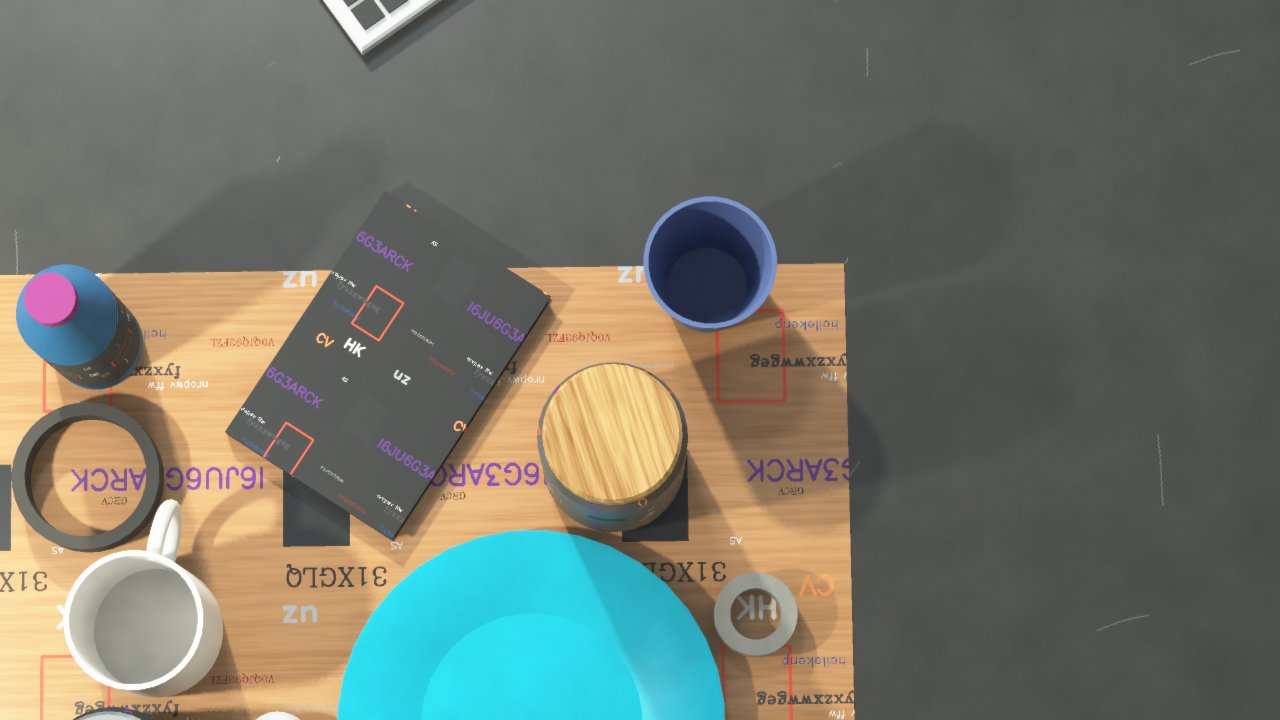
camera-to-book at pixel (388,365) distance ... 2.23m
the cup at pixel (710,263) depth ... 2.25m
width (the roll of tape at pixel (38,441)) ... 0.10m
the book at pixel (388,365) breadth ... 0.13m
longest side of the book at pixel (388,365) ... 0.18m
